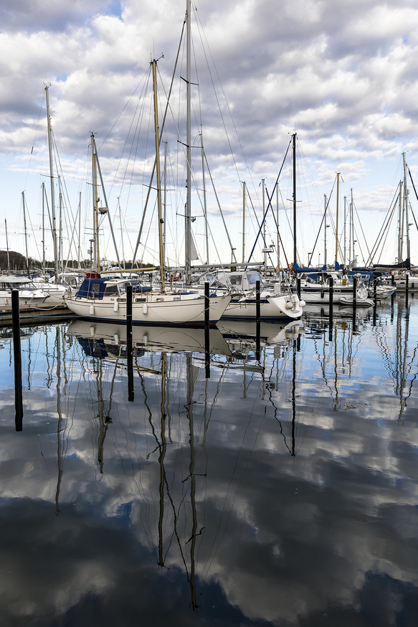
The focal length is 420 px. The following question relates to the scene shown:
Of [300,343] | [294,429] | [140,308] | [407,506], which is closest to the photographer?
[407,506]

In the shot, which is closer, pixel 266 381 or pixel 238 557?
pixel 238 557

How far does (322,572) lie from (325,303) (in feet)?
121

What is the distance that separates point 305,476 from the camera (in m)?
6.18

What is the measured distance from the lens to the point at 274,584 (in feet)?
13.2

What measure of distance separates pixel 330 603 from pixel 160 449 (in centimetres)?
382

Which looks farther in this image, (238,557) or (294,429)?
(294,429)

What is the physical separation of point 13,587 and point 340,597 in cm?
298

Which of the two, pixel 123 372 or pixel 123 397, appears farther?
pixel 123 372

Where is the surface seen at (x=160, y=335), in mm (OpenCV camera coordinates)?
(-2505, 1120, 21737)

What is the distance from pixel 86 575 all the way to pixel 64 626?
0.62 metres

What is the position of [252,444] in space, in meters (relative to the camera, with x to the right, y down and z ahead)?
(0.74, 2.26, 7.40)

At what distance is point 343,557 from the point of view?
14.4 ft

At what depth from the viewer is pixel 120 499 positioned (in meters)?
5.52

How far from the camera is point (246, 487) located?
5873mm

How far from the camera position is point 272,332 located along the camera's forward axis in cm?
2264

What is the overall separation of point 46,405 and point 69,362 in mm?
5066

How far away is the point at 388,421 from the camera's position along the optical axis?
27.8ft

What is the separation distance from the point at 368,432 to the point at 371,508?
276cm

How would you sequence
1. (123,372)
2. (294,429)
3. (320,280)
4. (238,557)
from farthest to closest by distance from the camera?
1. (320,280)
2. (123,372)
3. (294,429)
4. (238,557)

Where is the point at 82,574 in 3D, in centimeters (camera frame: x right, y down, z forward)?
(-122, 252, 415)

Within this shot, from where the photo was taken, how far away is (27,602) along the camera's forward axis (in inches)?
149

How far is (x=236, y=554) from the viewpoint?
443 cm
